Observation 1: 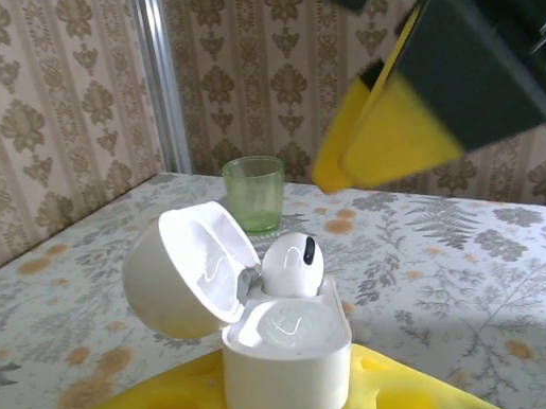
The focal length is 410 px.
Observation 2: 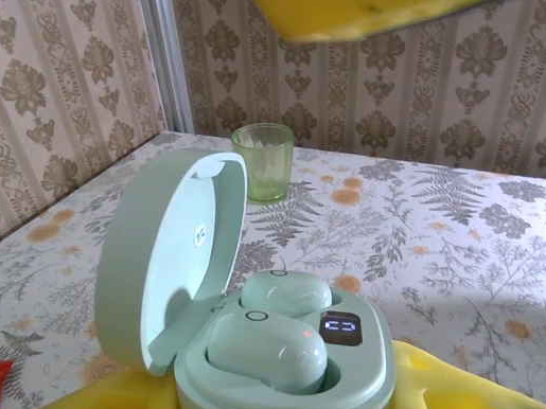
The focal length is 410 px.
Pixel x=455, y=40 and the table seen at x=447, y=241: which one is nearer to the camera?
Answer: the table seen at x=447, y=241
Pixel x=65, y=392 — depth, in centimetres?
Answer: about 34.6 cm
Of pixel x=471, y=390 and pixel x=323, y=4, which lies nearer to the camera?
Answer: pixel x=471, y=390
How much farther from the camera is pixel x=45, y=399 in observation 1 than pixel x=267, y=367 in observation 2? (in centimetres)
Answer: 28.0 cm
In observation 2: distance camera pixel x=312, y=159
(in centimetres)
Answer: about 68.1 cm
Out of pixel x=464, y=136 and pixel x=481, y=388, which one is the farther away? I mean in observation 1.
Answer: pixel x=481, y=388
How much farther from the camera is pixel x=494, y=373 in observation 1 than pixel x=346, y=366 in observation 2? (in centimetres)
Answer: 26.1 cm
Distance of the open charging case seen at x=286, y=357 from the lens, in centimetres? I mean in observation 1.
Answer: about 5.8 cm
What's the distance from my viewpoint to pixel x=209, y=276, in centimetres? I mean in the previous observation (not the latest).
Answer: about 7.0 cm
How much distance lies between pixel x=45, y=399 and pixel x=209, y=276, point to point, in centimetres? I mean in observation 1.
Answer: about 36.2 cm
